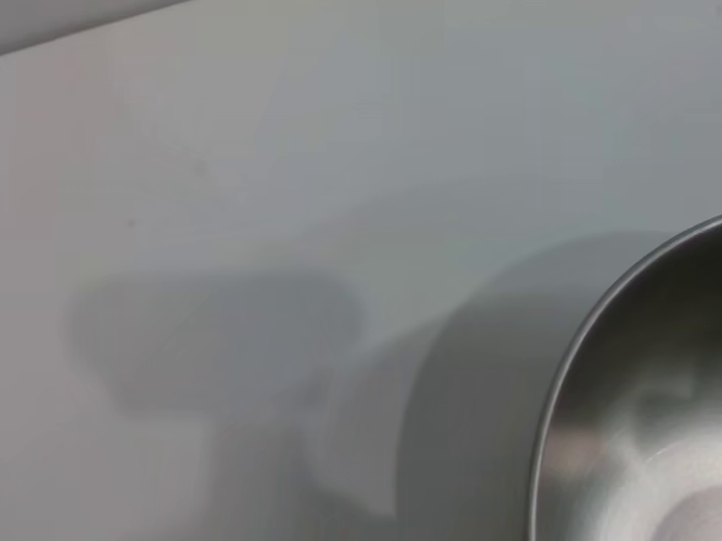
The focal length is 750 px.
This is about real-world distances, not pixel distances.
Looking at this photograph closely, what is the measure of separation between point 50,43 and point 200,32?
0.201 feet

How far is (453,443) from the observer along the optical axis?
26.3cm

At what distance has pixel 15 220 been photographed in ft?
0.93

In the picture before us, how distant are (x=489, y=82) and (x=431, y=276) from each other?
0.328 ft

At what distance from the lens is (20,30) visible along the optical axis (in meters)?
0.30

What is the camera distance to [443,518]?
9.96 inches

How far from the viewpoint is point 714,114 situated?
0.33 metres

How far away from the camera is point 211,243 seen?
0.939 feet

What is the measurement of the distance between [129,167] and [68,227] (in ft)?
0.11

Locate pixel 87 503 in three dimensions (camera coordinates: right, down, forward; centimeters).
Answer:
(-8.9, 7.6, 24.5)

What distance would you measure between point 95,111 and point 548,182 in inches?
7.38

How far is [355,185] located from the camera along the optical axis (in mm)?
302

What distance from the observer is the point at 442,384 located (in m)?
0.27

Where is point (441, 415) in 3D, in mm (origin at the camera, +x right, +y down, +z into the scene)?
(29, 52, 267)

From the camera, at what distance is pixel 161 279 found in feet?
0.91

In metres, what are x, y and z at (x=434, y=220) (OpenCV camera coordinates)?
(0.029, -0.020, 0.299)

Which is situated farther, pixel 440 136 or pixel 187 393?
pixel 440 136

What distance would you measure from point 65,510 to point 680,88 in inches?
11.85

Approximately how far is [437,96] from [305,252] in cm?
9.6

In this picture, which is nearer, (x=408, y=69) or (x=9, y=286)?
(x=9, y=286)
